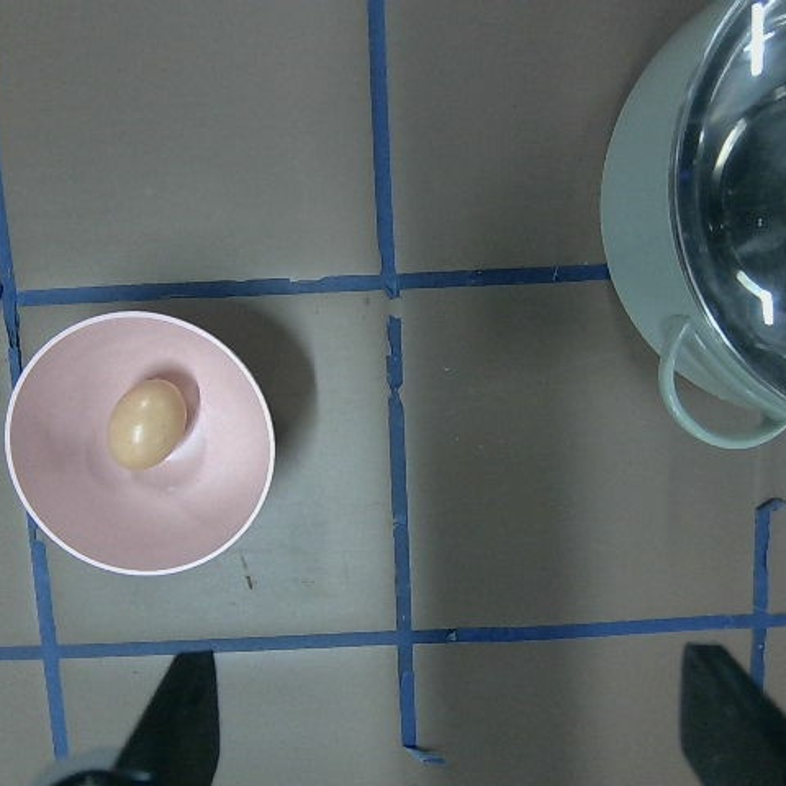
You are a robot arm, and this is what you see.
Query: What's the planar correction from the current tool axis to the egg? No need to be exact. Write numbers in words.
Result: Fifteen centimetres left / one centimetre up
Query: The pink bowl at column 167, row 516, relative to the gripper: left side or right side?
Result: Left
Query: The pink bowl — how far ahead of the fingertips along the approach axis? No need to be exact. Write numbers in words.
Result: Thirty-one centimetres
